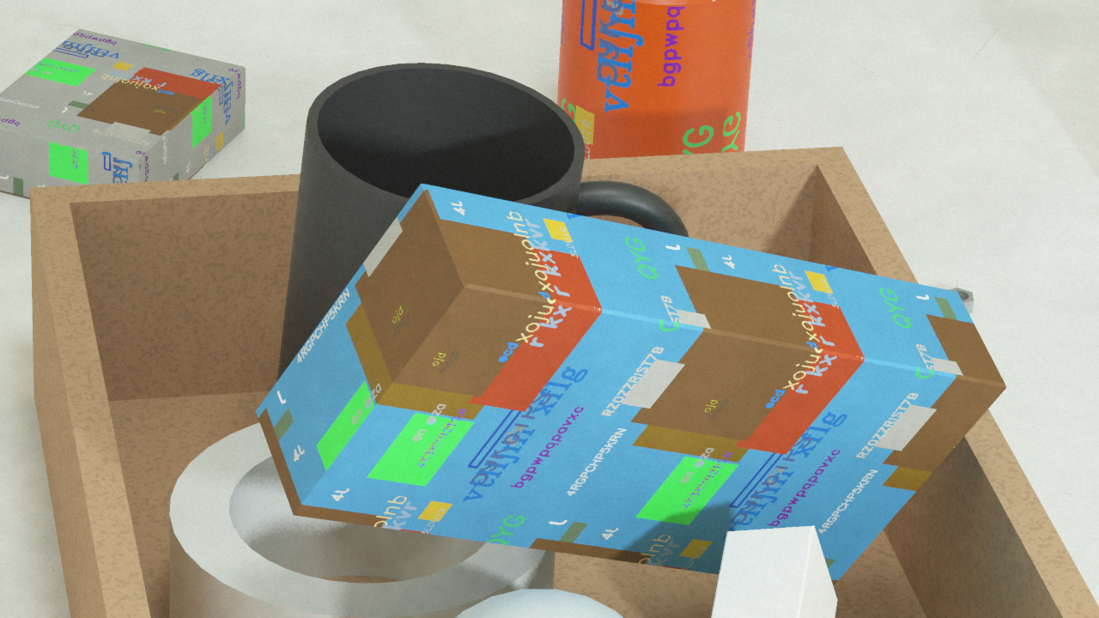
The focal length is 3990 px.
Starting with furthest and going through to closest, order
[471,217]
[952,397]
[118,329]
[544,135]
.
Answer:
1. [118,329]
2. [544,135]
3. [952,397]
4. [471,217]

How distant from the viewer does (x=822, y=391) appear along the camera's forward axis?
1.056m

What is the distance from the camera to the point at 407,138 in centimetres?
116.6

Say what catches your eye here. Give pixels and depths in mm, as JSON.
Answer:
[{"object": "box", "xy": [618, 390], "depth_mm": 1026}]

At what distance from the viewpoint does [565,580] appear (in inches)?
46.75

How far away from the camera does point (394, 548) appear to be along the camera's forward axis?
1179 millimetres

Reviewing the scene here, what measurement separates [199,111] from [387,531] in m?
0.268

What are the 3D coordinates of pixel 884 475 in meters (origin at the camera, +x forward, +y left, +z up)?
(1.094, -0.092, -0.046)

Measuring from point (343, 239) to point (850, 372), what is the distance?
15.2 cm

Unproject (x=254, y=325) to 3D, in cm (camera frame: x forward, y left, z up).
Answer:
(126.1, 9.3, -0.5)

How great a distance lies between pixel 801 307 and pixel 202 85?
1.350 feet

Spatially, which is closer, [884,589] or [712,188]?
[884,589]

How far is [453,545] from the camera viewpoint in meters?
1.167

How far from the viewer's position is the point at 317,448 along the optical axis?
101.7 cm

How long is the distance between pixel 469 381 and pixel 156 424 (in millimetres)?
271

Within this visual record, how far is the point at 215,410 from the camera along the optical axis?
1.262 m

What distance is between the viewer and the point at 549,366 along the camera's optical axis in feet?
3.312

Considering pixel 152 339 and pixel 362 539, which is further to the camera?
pixel 152 339
